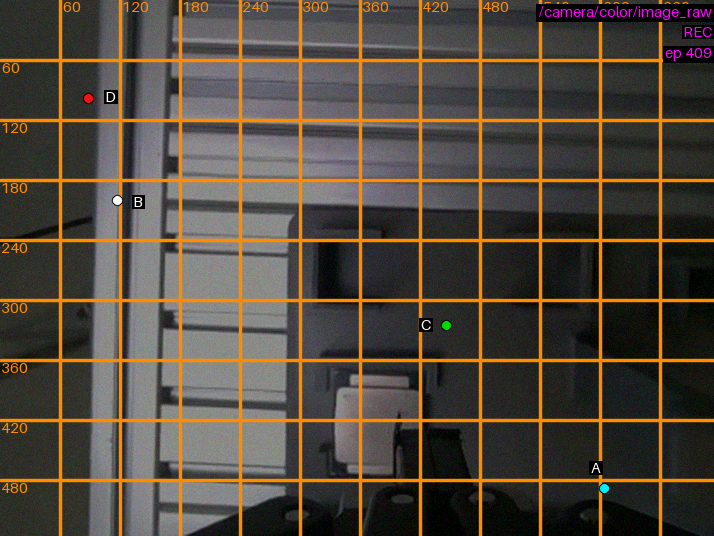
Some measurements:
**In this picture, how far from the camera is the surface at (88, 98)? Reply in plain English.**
The image puts the surface at (88, 98) at a depth of 118.5 centimeters.

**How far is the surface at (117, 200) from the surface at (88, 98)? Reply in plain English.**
The distance separating the surface at (117, 200) and the surface at (88, 98) is roughly 96.3 centimeters.

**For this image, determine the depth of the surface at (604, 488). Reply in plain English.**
The surface at (604, 488) is at a depth of 32.7 centimeters.

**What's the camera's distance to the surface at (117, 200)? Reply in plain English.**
From the viewpoint of this photo, the surface at (117, 200) is 33.6 centimeters away.

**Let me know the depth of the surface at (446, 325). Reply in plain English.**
Seen from the camera, the surface at (446, 325) lies at a depth of 32.6 centimeters.

